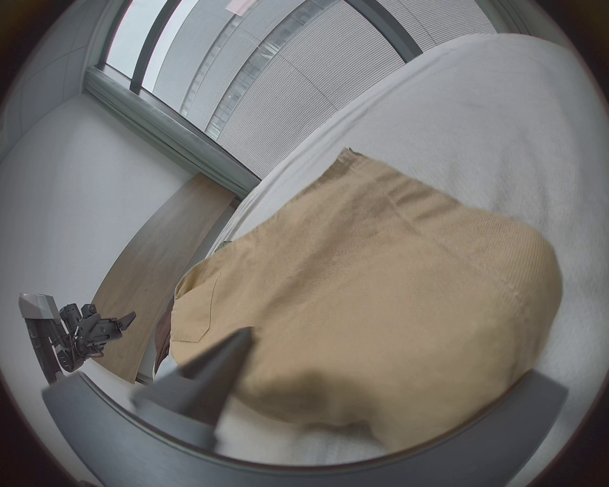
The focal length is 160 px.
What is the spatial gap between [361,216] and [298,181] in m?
0.228

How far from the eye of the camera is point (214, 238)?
3.634ft

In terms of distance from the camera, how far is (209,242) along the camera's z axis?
106.8 centimetres

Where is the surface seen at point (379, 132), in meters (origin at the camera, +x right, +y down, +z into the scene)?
(0.096, -0.142, 0.173)

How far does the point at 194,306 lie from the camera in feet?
0.712

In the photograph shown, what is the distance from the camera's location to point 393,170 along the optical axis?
0.116 m

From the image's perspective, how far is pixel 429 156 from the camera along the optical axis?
9.0cm

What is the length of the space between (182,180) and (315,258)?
1.515 m

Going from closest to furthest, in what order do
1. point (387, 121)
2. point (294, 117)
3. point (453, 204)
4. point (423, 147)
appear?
point (453, 204) < point (423, 147) < point (387, 121) < point (294, 117)

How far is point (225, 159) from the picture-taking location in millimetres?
1099

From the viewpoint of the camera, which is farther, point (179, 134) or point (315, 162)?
point (179, 134)

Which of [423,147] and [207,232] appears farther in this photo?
[207,232]

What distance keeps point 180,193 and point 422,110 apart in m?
1.390

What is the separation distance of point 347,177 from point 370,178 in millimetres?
38

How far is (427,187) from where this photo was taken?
8.1 cm

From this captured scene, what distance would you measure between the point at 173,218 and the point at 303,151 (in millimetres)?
981

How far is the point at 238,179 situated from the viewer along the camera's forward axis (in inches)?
47.56

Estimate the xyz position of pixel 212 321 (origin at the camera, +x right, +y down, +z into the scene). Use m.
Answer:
(-0.120, 0.100, 0.186)

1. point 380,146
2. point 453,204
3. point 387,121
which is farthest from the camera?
point 387,121

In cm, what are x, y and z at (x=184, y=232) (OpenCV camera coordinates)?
(-79.5, -8.1, 94.6)

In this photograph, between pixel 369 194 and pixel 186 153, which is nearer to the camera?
pixel 369 194

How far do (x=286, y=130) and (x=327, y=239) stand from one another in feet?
3.550

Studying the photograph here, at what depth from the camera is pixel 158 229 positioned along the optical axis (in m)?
0.834
